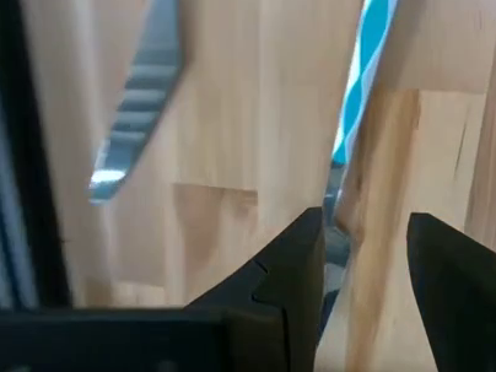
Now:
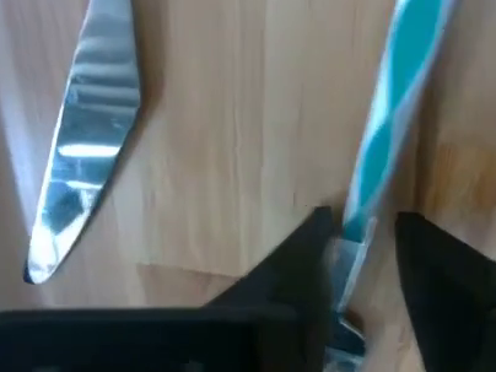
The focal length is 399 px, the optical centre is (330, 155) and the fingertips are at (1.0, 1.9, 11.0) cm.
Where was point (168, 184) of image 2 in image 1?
[196, 122]
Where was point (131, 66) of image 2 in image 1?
[174, 43]
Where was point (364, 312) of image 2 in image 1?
[348, 222]
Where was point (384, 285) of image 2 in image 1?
[364, 199]
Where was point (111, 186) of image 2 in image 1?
[155, 128]
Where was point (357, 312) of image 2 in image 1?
[343, 222]
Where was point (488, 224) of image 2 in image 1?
[409, 142]
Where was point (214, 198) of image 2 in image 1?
[226, 130]
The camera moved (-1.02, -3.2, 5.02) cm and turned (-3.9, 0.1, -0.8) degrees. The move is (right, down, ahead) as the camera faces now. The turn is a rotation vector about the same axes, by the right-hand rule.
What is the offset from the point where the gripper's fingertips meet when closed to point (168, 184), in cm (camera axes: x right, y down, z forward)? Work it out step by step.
In image 1: (196, 122)
Lens distortion: small
Without the rotation = (196, 122) rotated by (3.9, -0.1, 0.8) degrees = (195, 93)
Shift in y = 93 − 184 = -91 px
Pixels from centre = 93 − 155 = -62 px
Depth = (focal length × move down − pixels from centre × move ahead) ÷ shift = (399 × (-3.2) − (-62) × 5.02) ÷ (-91) = (-1276.8 − (-311.24)) ÷ (-91) = -965.56 ÷ (-91) = 10.6 cm
Right of the camera = (x − centre x) × depth ÷ focal length = (168 − 330) × 10.6 ÷ 399 = -4.3 cm
Down from the camera = (y − centre y) × depth ÷ focal length = (184 − 155) × 10.6 ÷ 399 = 0.8 cm
Offset = (right, down, depth) − fingertips = (-4.3, 0.8, 10.6) − (1.0, 1.9, 11.0) = (-5.3, -1.1, -0.4) cm
Between the fingers? no
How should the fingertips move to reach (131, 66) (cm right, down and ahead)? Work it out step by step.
In image 1: (174, 43)
Lens distortion: small
Without the rotation = (174, 43) rotated by (3.9, -0.1, 0.8) degrees = (172, 11)
Shift in y = 11 − 66 = -55 px
Pixels from centre = 11 − 155 = -144 px
Depth = (focal length × move down − pixels from centre × move ahead) ÷ shift = (399 × (-3.2) − (-144) × 5.02) ÷ (-55) = (-1276.8 − (-722.88)) ÷ (-55) = -553.92 ÷ (-55) = 10.1 cm
Right of the camera = (x − centre x) × depth ÷ focal length = (131 − 330) × 10.1 ÷ 399 = -5.0 cm
Down from the camera = (y − centre y) × depth ÷ focal length = (66 − 155) × 10.1 ÷ 399 = -2.3 cm
Offset = (right, down, depth) − fingertips = (-5.0, -2.3, 10.1) − (1.0, 1.9, 11.0) = (-6.0, -4.2, -0.9) cm
Between the fingers? no
